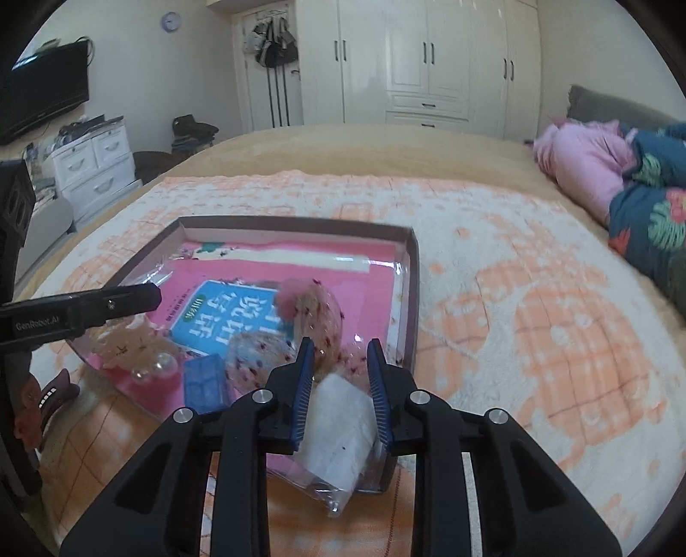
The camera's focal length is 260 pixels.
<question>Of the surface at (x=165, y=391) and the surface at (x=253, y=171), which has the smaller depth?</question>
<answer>The surface at (x=165, y=391).</answer>
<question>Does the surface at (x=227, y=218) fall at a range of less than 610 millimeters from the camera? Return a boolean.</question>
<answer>True</answer>
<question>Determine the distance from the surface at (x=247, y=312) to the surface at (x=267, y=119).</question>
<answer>3313 millimeters.</answer>
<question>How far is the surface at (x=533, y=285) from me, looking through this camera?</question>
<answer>222 millimeters.</answer>
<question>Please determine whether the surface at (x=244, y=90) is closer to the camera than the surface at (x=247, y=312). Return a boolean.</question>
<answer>False</answer>
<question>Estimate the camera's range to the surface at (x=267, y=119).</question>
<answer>2710 millimeters.</answer>
